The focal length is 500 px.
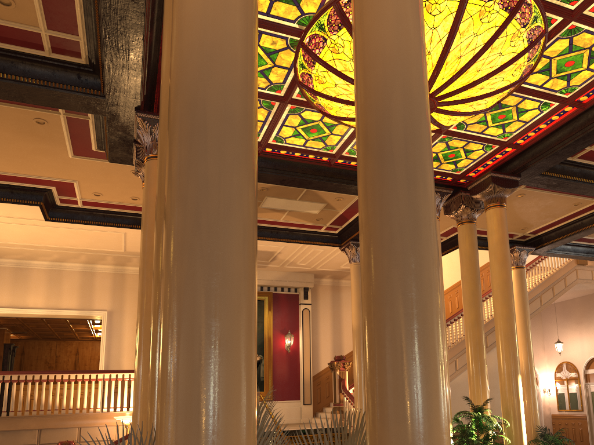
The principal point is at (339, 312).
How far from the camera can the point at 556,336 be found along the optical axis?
65.7ft

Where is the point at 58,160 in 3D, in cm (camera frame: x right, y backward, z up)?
(-459, -828, 250)

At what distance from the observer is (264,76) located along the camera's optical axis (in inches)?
249

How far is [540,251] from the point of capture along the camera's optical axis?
13.5 meters

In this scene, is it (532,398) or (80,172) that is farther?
(532,398)

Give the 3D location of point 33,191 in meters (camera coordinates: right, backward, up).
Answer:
(-5.58, -9.24, 2.22)

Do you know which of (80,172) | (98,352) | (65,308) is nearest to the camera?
(80,172)

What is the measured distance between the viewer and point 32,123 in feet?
23.6

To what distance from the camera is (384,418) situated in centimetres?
201

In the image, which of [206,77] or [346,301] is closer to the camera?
[206,77]

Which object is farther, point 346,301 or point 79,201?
point 346,301

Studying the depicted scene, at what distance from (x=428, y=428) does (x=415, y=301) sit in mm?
508

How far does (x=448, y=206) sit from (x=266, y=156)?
12.0ft

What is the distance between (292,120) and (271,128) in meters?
0.36

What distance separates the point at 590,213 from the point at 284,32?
8.88m

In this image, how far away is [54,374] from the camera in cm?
1038

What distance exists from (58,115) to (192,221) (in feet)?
22.0

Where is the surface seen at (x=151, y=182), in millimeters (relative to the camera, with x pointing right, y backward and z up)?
(-2420, -6531, 1678)

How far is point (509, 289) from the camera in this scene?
27.8 ft

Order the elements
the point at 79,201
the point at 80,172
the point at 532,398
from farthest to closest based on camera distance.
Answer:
the point at 532,398 > the point at 79,201 > the point at 80,172

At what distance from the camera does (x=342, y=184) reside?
8.90 meters

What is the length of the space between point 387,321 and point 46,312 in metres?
14.4

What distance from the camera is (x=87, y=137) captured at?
300 inches
